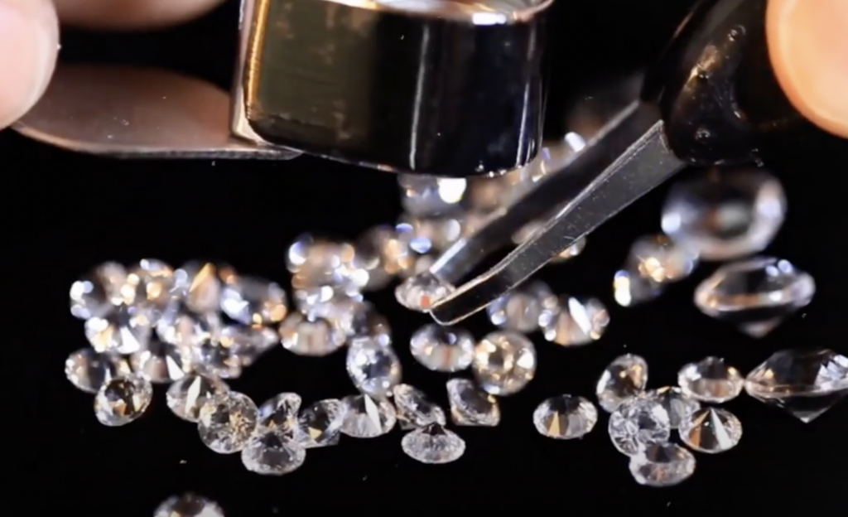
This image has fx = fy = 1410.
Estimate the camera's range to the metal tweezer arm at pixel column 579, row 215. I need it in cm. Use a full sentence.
The camera is separated from the metal tweezer arm at pixel column 579, row 215 by 11.2 cm.
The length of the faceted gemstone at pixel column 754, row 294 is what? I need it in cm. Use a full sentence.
Taking its longest dimension, the faceted gemstone at pixel column 754, row 294 measures about 1.0 cm.
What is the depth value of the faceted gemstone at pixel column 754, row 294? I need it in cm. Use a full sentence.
The faceted gemstone at pixel column 754, row 294 is at a depth of 11.9 cm.
